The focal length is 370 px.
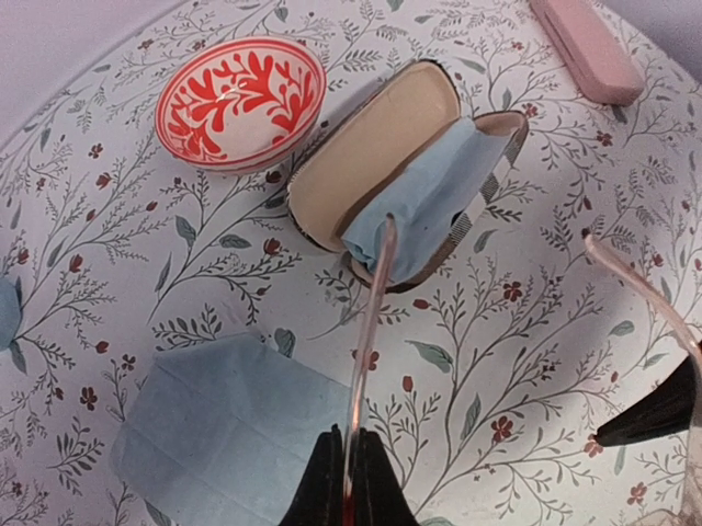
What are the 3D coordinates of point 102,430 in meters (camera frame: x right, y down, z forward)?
(-0.170, 0.119, 0.202)

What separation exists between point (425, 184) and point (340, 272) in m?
0.08

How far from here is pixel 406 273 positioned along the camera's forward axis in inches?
7.55

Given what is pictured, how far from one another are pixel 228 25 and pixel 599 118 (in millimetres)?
377

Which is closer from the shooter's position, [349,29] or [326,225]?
[326,225]

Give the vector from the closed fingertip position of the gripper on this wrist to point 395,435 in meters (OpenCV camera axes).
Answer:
(0.028, 0.052, 0.108)

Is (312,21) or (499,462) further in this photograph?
(312,21)

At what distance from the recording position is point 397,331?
0.22m

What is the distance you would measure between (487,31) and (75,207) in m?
0.42

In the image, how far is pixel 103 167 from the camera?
27.2 centimetres

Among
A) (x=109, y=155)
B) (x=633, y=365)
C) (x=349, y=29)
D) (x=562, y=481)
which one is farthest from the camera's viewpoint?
(x=349, y=29)

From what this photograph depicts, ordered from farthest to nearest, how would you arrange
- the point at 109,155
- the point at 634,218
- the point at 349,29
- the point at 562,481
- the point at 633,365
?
the point at 349,29 > the point at 109,155 > the point at 634,218 > the point at 633,365 > the point at 562,481

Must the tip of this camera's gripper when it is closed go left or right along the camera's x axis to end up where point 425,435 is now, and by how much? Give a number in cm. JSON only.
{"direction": "right", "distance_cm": 4.5}

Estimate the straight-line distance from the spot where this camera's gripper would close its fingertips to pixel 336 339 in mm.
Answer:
128

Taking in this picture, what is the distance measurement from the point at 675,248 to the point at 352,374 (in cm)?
28.5

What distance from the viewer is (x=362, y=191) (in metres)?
0.23

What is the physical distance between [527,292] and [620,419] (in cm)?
12.1

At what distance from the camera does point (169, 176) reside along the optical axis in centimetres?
26.4

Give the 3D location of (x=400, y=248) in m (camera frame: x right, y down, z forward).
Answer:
(0.031, -0.006, 0.214)

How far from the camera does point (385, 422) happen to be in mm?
204

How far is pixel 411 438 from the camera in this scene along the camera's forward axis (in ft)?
0.66

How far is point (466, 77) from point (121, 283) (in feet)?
1.06

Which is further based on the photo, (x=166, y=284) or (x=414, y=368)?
(x=166, y=284)

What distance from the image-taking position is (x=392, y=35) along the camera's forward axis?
30.9 cm

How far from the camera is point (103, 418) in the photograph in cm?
20.5

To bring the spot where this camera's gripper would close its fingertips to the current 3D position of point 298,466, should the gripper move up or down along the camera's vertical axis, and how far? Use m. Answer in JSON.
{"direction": "down", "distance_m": 0.071}

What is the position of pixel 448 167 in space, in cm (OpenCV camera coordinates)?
(6.8, -6.1, 24.2)
